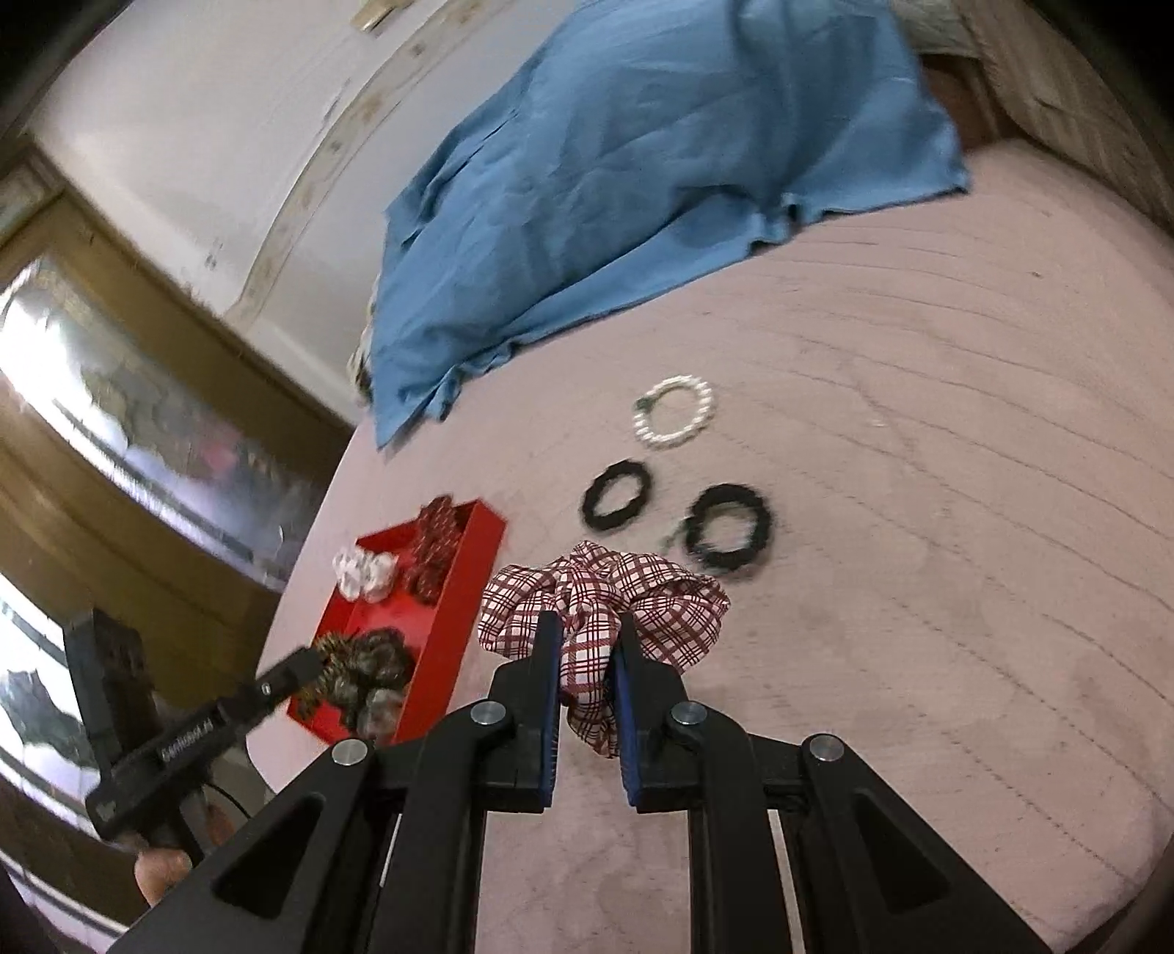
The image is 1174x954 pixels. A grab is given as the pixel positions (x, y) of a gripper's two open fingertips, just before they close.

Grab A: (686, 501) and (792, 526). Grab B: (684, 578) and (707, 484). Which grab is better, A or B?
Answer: A

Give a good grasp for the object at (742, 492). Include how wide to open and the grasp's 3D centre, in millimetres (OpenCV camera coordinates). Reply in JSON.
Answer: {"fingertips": [[669, 522], [798, 527]], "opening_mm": 81, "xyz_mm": [83, 11, 240]}

